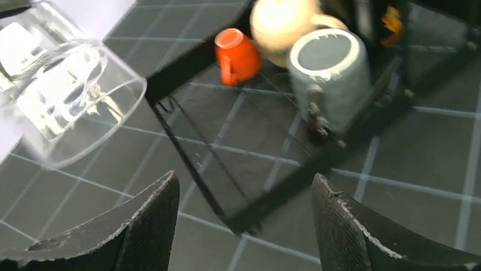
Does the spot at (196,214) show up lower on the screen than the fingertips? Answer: Yes.
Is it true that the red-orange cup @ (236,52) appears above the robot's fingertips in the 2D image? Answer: Yes.
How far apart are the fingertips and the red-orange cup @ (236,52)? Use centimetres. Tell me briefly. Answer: About 39 cm straight-line.
